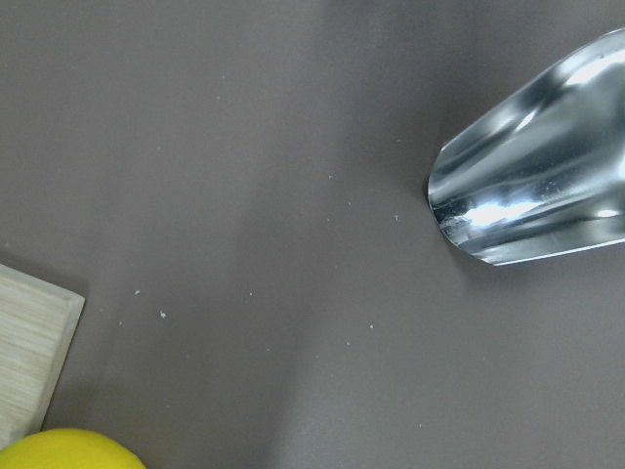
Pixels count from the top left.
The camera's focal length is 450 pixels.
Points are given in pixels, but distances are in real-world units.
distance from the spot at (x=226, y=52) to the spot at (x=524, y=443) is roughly 28.1 centimeters
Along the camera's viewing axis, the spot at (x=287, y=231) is 26.0 centimeters out.
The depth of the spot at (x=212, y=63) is 26.1 centimeters.
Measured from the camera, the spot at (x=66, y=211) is 26.4 centimeters away.
